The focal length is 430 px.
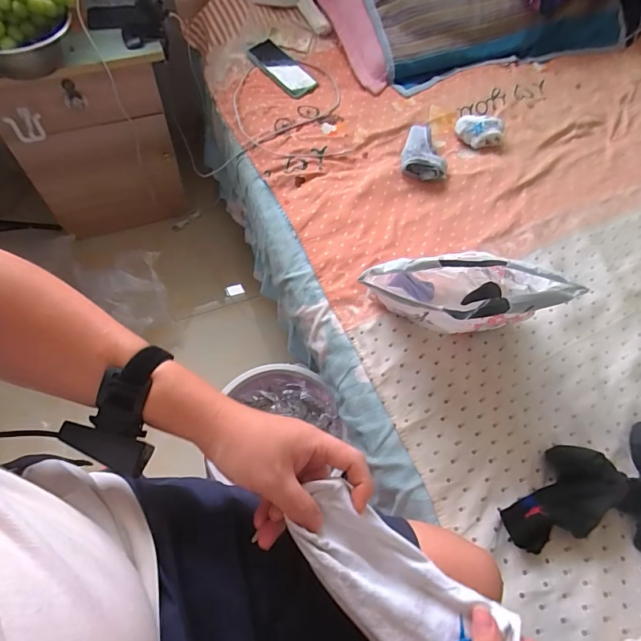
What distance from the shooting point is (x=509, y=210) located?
2.617 feet

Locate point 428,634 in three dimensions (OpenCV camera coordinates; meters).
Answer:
(0.083, 0.241, 0.328)

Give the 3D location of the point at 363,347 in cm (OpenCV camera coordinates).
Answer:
(6.6, 4.1, 66.2)

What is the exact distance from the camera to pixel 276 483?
325 millimetres

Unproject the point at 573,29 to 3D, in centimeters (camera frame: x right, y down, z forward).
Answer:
(62.2, -71.6, 105.6)

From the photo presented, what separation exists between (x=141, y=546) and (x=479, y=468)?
1.372 feet

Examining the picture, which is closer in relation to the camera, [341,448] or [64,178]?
[341,448]

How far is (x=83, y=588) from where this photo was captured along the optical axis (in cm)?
24.6

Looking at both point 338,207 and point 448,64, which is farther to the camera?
point 448,64

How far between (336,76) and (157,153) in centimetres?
47.9

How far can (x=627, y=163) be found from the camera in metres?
0.893

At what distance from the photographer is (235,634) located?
1.090 ft

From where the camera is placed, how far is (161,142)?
1059mm

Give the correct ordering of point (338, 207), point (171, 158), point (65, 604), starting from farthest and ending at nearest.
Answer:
point (171, 158) → point (338, 207) → point (65, 604)

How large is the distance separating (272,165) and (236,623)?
0.747 m

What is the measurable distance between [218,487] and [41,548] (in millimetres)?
200

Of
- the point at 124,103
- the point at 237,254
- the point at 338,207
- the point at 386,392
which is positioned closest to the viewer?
the point at 386,392

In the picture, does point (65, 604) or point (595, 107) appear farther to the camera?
point (595, 107)

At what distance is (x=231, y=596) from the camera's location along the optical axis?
0.340 metres

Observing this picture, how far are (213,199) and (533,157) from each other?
2.757 feet

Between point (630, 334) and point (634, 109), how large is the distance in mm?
633

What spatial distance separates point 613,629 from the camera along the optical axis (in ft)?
1.585

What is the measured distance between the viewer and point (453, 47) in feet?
3.291
